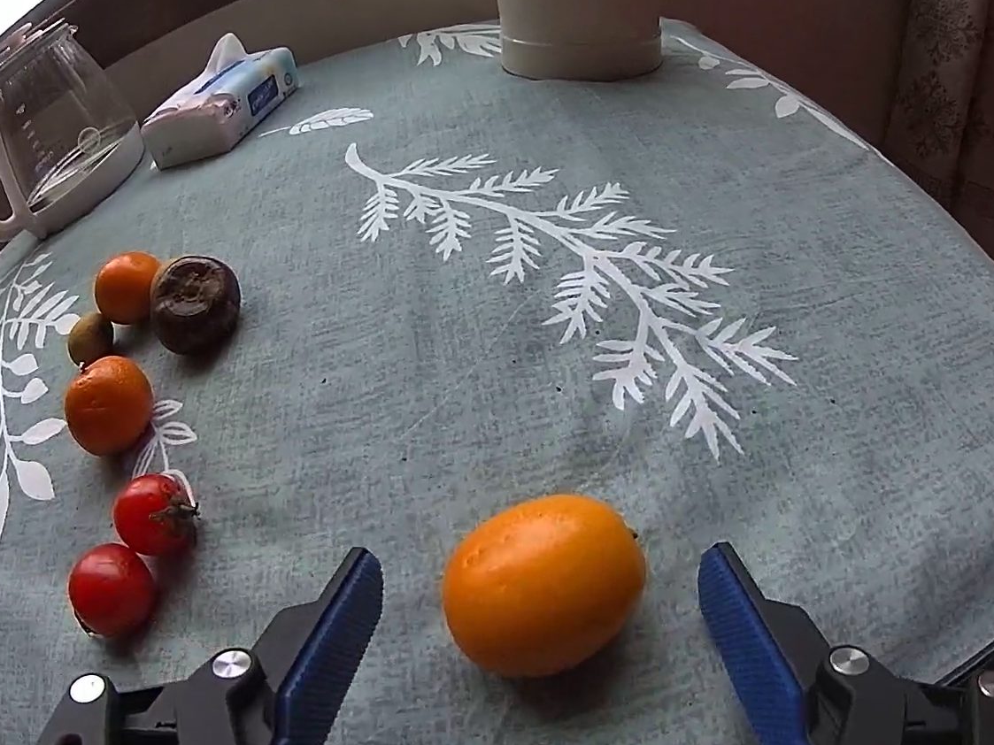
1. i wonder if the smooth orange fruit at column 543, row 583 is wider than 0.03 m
yep
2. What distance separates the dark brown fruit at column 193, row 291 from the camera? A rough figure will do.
0.19 m
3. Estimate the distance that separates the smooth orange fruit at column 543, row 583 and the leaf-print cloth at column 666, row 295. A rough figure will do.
0.12 m
